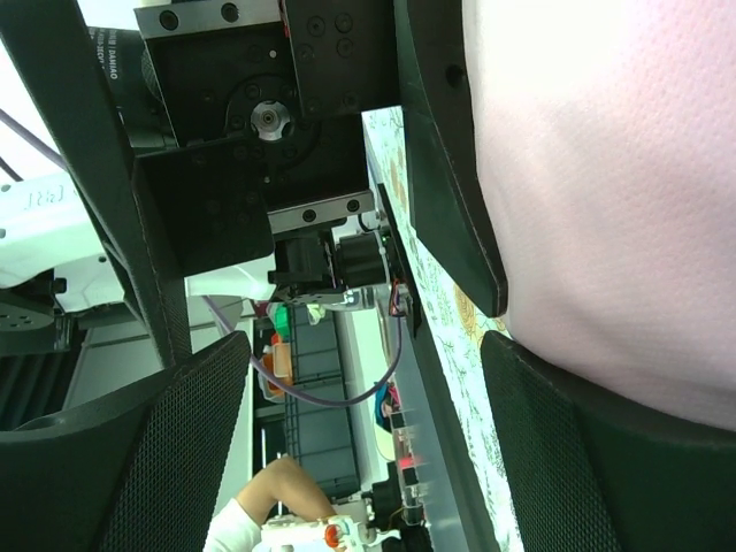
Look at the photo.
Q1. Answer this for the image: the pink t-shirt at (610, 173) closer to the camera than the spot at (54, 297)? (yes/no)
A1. yes

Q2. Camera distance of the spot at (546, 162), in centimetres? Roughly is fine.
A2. 10 centimetres

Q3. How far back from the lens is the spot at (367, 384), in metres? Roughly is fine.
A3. 2.53 metres

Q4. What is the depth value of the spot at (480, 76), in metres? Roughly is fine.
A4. 0.13 metres

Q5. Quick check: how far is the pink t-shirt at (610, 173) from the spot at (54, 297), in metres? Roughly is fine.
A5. 0.44 metres

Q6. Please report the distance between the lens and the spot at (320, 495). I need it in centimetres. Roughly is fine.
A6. 111 centimetres

